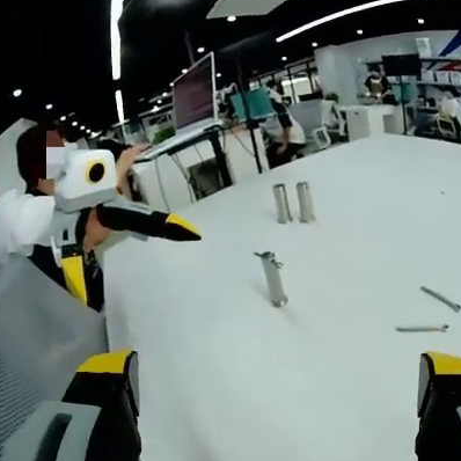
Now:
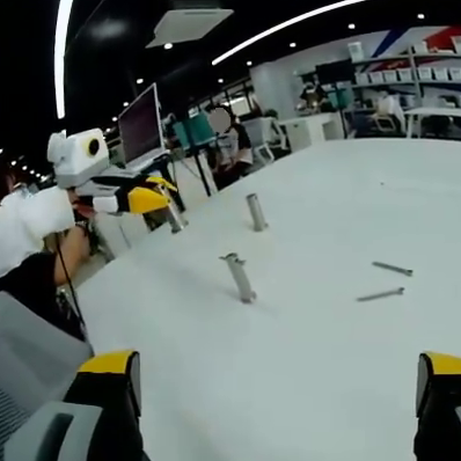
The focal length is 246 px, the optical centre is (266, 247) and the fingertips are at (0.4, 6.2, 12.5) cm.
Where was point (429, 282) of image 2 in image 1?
out of view
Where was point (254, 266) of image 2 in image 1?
[292, 266]
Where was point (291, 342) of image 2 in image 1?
[316, 364]
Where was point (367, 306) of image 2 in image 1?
[407, 338]
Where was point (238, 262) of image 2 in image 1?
[273, 263]
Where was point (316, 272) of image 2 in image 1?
[359, 286]
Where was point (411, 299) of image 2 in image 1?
[454, 337]
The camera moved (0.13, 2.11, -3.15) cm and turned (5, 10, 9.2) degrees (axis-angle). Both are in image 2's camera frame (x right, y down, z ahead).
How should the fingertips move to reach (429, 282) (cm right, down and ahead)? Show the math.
In image 1: out of view, so can't triangulate
Depth by eye ≈ 22.4 cm
Right of the camera ≈ 17.7 cm
Down from the camera ≈ 3.8 cm
From the fingertips = (right, down, depth) - fingertips = (17.7, 3.8, 22.4) - (0.4, 6.2, 12.5) = (17.3, -2.4, 9.9) cm
Is that point where the fingertips would close? no
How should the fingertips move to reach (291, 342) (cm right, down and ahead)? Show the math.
In image 1: (316, 364)
Lens distortion: too large to triangulate
Depth by eye ≈ 21.9 cm
Right of the camera ≈ 2.3 cm
Down from the camera ≈ 8.9 cm
From the fingertips = (right, down, depth) - fingertips = (2.3, 8.9, 21.9) - (0.4, 6.2, 12.5) = (1.9, 2.7, 9.4) cm
Is that point where the fingertips would close? no
